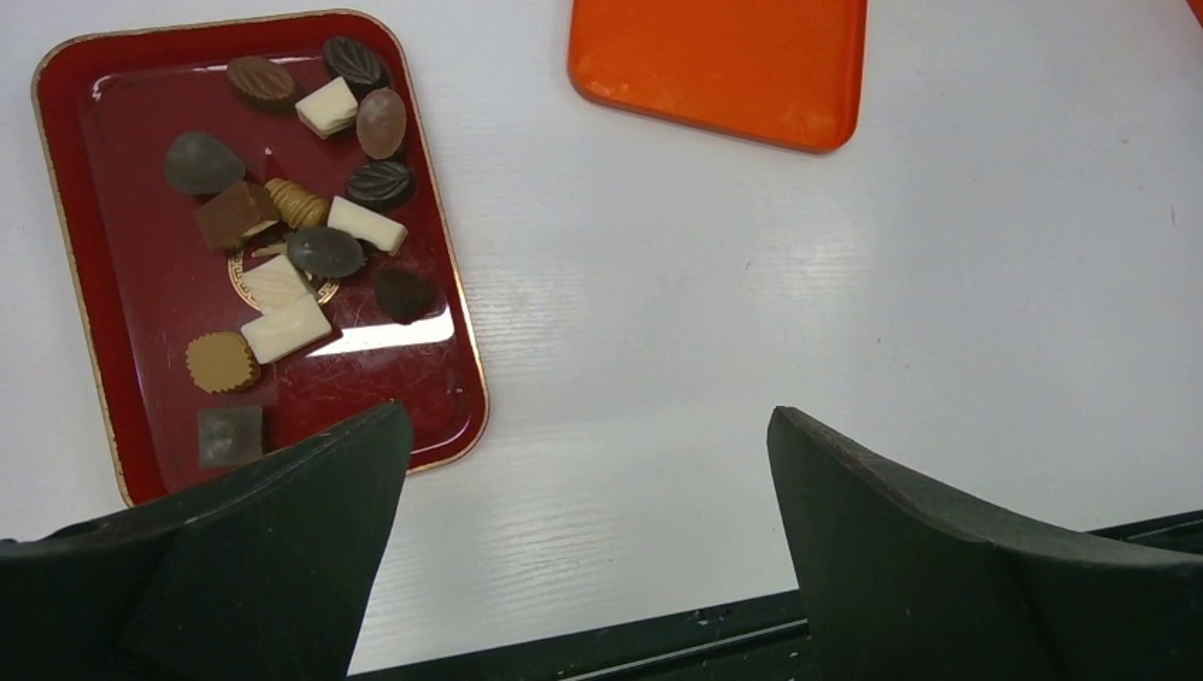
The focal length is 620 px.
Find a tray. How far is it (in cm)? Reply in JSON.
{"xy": [128, 356], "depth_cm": 29.1}
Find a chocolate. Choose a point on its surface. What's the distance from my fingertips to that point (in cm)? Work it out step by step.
Where the fingertips would meet: at (590, 415), depth ≈ 14.9 cm
Chocolate: at (324, 251), depth ≈ 29.8 cm
Forward = object depth - fingertip depth = 29.8 - 14.9 = 14.9 cm
Right of the fingertips ≈ -13.4 cm
Down from the fingertips ≈ -6.3 cm
Total distance = sqrt(forward^2 + right^2 + down^2) = sqrt(14.9^2 + (-13.4)^2 + (-6.3)^2) = 21.0 cm
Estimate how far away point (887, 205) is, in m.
0.40
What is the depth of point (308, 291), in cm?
30.1
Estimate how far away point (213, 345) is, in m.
0.28
